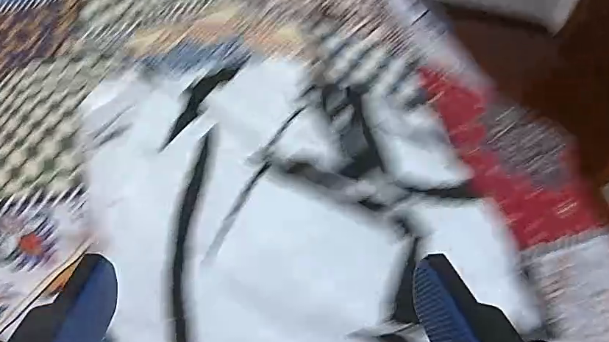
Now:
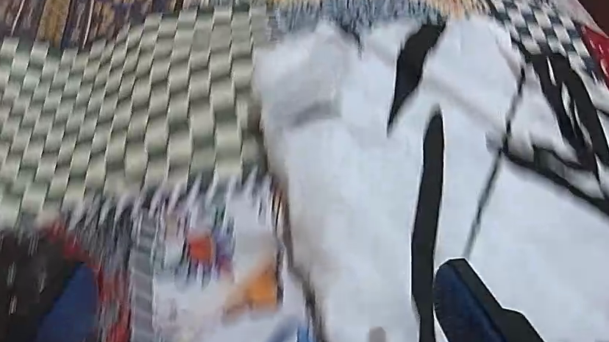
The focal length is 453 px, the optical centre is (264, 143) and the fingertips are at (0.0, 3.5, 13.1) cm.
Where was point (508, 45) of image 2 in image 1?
[292, 82]
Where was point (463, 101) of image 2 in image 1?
[235, 126]
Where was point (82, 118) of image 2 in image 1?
out of view
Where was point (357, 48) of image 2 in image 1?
[150, 87]
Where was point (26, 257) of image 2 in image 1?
out of view
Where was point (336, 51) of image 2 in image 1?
[135, 89]
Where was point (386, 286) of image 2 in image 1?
[149, 266]
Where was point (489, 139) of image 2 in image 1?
[250, 155]
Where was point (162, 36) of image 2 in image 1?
[36, 79]
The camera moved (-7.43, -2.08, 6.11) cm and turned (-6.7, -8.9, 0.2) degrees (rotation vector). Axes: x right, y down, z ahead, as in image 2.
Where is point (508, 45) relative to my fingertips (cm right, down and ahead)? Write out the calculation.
Match in image 1: (292, 82)
Lens distortion: too large to triangulate
Depth by eye ~ 23.0 cm
Right of the camera ~ 14.1 cm
Down from the camera ~ -5.6 cm
From the fingertips = (right, down, depth) - fingertips = (14.1, -5.6, 23.0) - (0.0, 3.5, 13.1) = (14.1, -9.1, 9.9) cm
If I closed now, would that point be between the fingertips? no
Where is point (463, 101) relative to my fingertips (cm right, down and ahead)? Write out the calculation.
Match in image 1: (235, 126)
Lens distortion: too large to triangulate
Depth by eye ~ 21.1 cm
Right of the camera ~ 10.0 cm
Down from the camera ~ -2.1 cm
From the fingertips = (right, down, depth) - fingertips = (10.0, -2.1, 21.1) - (0.0, 3.5, 13.1) = (10.0, -5.6, 8.0) cm
If I closed now, would that point be between the fingertips? no
